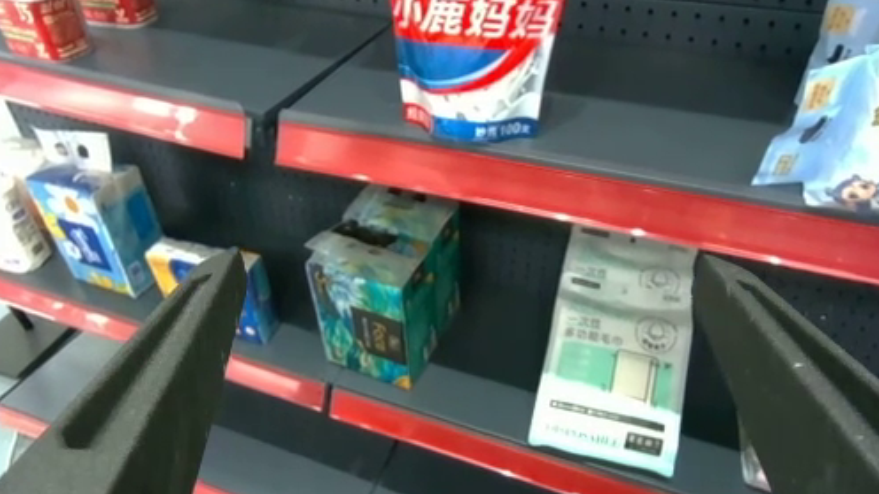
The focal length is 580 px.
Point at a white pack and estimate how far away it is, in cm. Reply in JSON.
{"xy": [617, 333], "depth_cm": 71.6}
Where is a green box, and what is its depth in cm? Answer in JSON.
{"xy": [380, 277], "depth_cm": 65.7}
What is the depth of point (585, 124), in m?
0.506
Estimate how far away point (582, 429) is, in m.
0.688
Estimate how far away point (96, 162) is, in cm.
78.9
